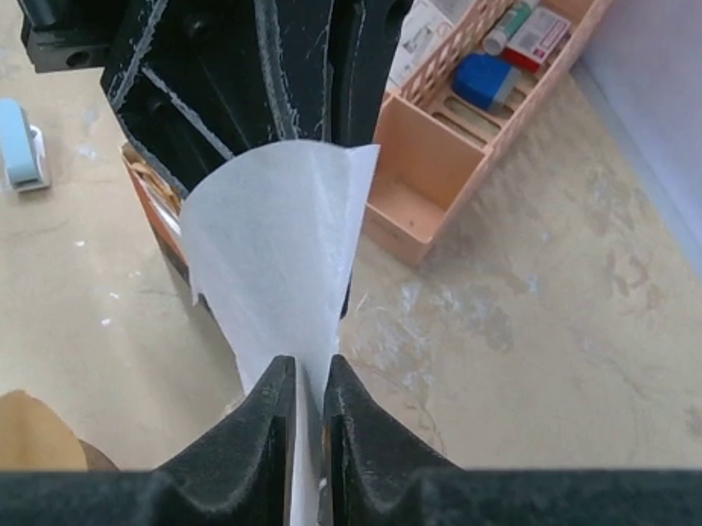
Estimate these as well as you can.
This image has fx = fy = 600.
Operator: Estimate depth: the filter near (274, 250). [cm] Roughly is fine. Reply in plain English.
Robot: The filter near (274, 250) appears at a camera distance of 14 centimetres.
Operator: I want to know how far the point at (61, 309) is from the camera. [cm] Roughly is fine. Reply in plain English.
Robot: Looking through the camera, the point at (61, 309) is about 44 centimetres away.
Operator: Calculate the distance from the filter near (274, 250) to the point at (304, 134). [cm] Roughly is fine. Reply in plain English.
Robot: From the filter near (274, 250) to the point at (304, 134) it is 3 centimetres.
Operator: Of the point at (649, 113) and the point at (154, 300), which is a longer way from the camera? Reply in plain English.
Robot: As for the point at (649, 113) and the point at (154, 300), the farther away is the point at (649, 113).
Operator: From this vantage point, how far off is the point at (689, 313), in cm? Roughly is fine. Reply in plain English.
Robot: Relative to the camera, the point at (689, 313) sits at a depth of 50 centimetres.
